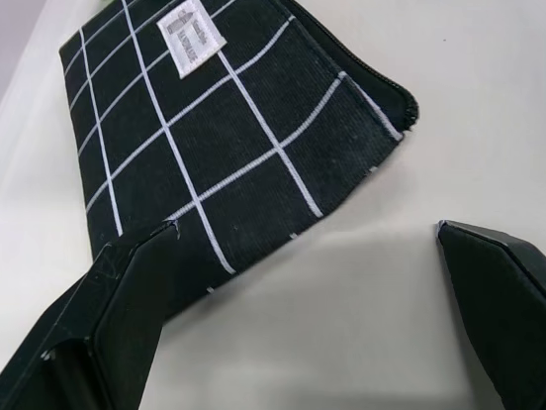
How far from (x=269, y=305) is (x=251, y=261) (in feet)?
0.049

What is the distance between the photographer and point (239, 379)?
0.117 m

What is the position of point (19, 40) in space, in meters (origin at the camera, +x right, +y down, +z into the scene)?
(-0.229, -0.149, 0.349)

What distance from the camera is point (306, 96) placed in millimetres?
125

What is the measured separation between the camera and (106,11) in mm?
224

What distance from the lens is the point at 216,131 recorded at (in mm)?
140

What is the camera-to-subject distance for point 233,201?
127 mm

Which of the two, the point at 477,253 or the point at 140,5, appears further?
the point at 140,5

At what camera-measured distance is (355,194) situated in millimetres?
119

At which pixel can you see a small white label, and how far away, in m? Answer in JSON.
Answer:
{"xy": [189, 30], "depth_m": 0.171}

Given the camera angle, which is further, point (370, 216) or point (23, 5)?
point (23, 5)

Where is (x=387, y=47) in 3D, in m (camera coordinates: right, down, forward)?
(0.040, -0.055, 0.136)

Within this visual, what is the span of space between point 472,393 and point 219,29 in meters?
0.154

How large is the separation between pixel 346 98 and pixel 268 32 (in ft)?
0.161

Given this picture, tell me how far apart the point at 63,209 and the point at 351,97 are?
0.522 feet

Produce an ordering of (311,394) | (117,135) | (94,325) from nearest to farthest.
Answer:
(94,325) < (311,394) < (117,135)

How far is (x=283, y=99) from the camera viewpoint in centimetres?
13.0

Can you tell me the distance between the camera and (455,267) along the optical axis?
9.0 centimetres
